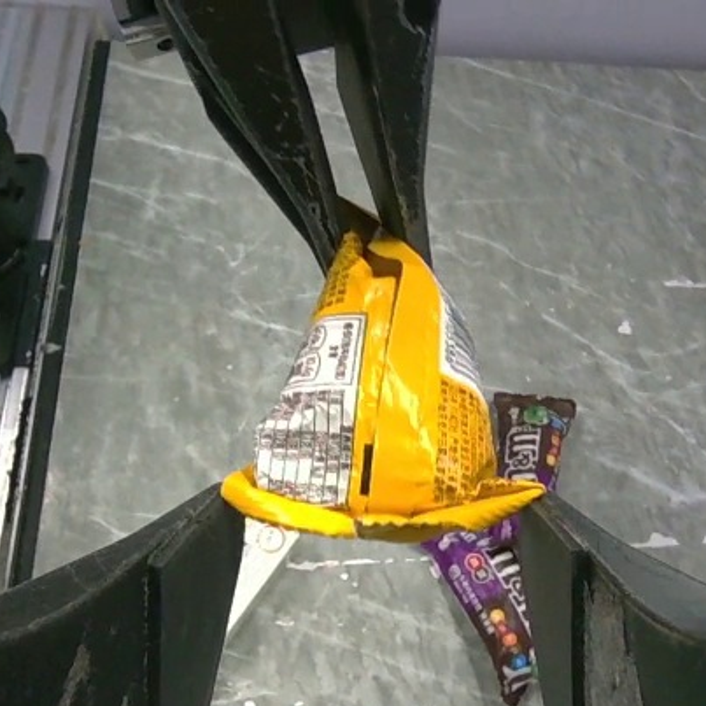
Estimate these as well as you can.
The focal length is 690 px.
[INFO] distance from fingertips to the purple packet located at x=491, y=587 (mm): 303
[INFO] the brown packet located at x=535, y=438 from gripper fingertips (mm): 338
